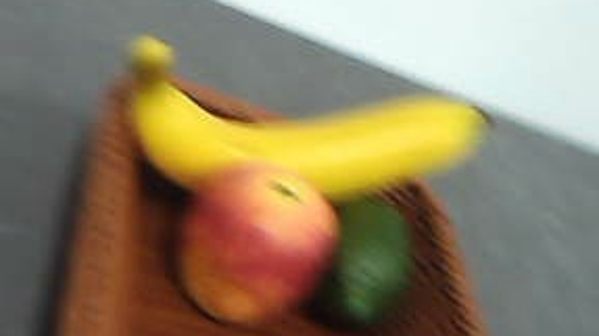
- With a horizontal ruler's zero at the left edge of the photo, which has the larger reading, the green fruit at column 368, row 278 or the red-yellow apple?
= the green fruit
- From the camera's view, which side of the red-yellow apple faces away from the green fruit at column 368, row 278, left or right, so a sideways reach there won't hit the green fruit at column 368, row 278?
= left
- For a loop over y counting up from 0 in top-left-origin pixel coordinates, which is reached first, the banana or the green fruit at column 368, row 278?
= the banana
